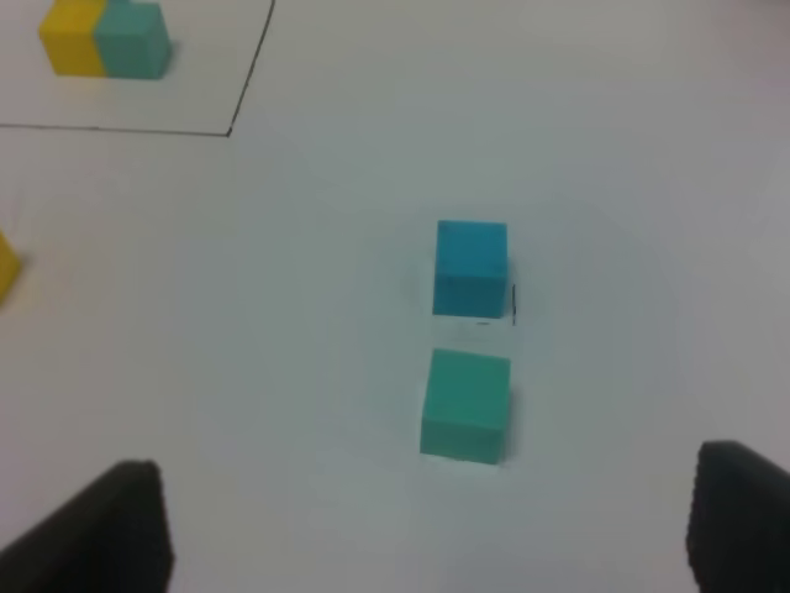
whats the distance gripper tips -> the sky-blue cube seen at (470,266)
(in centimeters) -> 30 centimeters
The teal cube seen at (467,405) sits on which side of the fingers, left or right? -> right
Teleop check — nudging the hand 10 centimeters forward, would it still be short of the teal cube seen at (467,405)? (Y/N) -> Y
